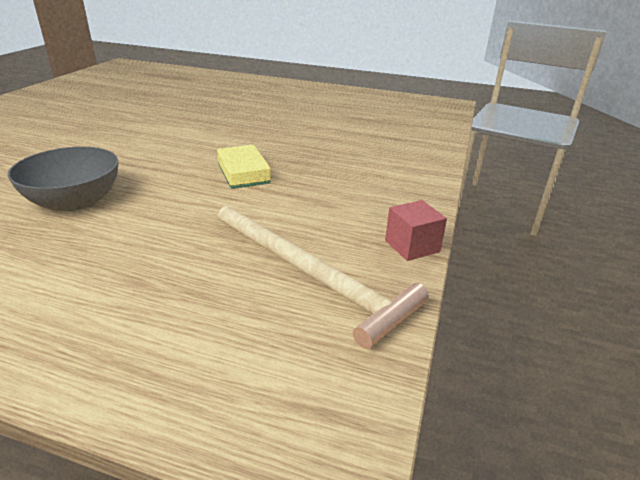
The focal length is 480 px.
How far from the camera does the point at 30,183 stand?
2.475 ft

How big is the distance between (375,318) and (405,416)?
0.110m

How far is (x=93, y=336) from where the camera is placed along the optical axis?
52.1cm

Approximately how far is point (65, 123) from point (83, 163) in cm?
32.9

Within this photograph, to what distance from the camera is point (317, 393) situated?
46.6cm

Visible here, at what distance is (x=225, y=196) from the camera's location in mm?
799

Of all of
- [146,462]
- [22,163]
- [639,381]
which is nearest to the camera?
[146,462]

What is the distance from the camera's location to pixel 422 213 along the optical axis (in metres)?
0.656

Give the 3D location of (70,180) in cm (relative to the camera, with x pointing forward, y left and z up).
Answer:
(80.0, 41.9, 10.0)

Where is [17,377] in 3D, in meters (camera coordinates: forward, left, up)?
(0.471, 0.299, -0.136)

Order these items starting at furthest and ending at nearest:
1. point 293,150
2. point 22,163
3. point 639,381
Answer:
point 639,381 > point 293,150 > point 22,163

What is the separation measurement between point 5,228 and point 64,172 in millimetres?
145

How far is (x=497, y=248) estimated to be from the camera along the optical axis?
2.154m

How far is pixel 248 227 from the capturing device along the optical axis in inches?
26.63

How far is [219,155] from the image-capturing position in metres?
0.870

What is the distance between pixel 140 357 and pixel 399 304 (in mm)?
285

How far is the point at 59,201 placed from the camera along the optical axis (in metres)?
0.693

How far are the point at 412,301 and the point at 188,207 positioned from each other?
401 millimetres

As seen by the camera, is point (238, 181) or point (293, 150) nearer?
point (238, 181)

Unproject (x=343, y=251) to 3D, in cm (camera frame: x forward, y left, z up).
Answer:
(67.3, -3.3, -1.6)

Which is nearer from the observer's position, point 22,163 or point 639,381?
point 22,163

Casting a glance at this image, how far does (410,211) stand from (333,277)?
15.7 cm
